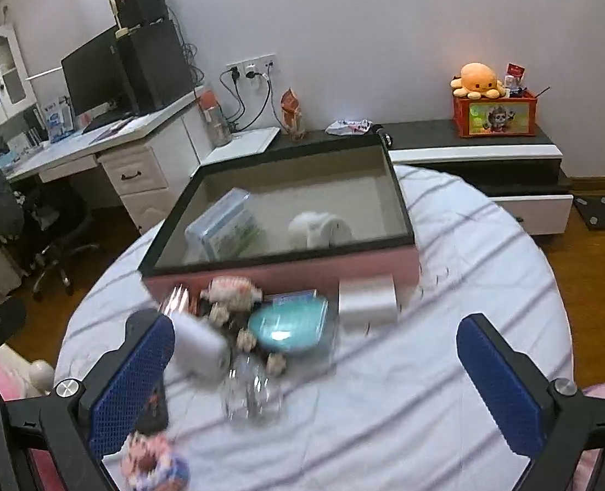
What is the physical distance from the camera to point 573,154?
1222 mm

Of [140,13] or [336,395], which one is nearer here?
[336,395]

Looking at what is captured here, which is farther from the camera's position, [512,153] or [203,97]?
[203,97]

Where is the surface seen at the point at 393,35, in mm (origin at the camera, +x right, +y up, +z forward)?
(365, 845, 1144)

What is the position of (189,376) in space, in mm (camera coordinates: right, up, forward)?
(-104, -121, 284)

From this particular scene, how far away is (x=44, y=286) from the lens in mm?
1765

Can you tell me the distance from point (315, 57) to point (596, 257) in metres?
1.460

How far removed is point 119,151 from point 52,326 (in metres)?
1.089

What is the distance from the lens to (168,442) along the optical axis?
0.232 metres

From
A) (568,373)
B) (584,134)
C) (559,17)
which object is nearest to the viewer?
(568,373)

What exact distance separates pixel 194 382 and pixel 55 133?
2.357 m

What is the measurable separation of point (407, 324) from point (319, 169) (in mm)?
288

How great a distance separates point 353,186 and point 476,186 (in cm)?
86.2

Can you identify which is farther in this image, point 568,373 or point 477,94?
point 477,94

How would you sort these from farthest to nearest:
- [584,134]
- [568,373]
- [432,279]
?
[584,134] → [432,279] → [568,373]

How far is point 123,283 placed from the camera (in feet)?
1.347

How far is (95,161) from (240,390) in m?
1.330

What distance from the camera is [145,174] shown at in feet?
3.955

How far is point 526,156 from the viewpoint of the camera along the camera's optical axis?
3.198 feet

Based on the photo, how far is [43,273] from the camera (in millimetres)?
1713

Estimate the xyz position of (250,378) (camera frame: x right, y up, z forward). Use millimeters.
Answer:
(-45, -113, 270)

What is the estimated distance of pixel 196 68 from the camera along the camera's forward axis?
4.616 ft

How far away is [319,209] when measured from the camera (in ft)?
1.425
